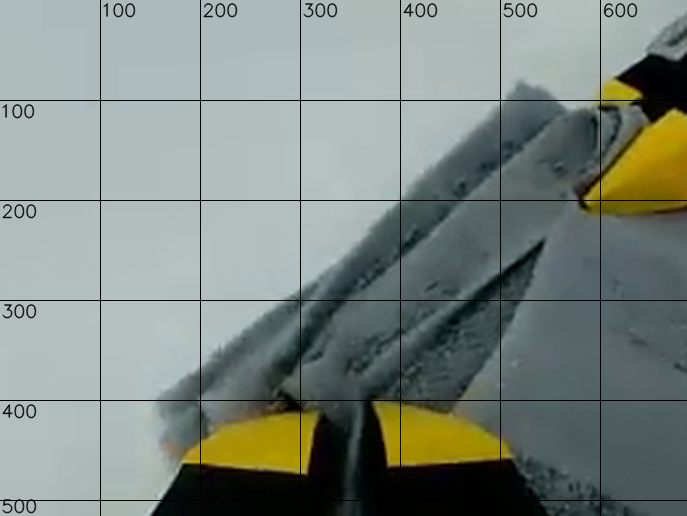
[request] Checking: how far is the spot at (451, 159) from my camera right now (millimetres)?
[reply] 182 millimeters
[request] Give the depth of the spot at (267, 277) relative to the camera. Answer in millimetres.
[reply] 152 millimeters
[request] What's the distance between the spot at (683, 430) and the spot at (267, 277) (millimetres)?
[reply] 119 millimeters
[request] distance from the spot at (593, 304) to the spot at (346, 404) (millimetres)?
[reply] 73 millimeters
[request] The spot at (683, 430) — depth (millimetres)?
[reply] 121 millimeters
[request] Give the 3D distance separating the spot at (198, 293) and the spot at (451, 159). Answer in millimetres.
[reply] 93 millimeters
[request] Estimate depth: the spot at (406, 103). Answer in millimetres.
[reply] 207 millimeters
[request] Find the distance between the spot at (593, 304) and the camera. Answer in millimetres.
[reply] 143 millimeters
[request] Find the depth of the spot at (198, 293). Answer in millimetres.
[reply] 145 millimeters
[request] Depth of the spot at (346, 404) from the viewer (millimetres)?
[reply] 120 millimeters
